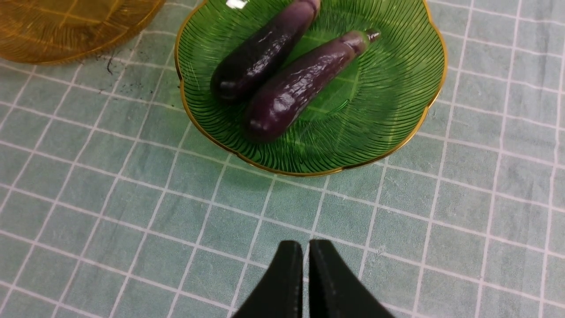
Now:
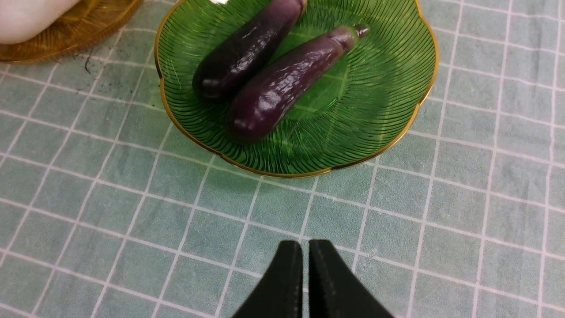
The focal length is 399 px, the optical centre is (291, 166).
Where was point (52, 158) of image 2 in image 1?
[76, 155]
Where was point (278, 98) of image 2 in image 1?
[292, 100]
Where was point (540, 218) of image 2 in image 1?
[544, 218]
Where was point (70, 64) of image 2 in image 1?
[93, 65]
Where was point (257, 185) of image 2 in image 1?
[271, 183]
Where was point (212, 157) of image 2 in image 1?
[229, 156]
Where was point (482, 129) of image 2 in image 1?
[489, 131]
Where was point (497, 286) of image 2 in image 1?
[501, 282]
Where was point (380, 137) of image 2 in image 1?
[390, 138]
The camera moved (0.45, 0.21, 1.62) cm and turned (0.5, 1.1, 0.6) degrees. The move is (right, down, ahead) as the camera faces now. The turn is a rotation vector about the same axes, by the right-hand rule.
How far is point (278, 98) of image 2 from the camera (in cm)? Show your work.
In image 1: (292, 100)
Lens distortion: small
Without the rotation = (292, 100) rotated by (-0.5, -1.1, -0.6) degrees = (284, 104)
Shift in x = 284 − 278 = 6 px, too small to triangulate
Estimated depth ≈ 33.8 cm
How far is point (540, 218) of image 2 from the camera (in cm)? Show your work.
In image 1: (544, 218)
Lens distortion: small
Without the rotation = (544, 218) rotated by (-0.5, -1.1, -0.6) degrees = (534, 218)
Shift in x = 534 − 540 = -6 px, too small to triangulate
Estimated depth ≈ 33.0 cm
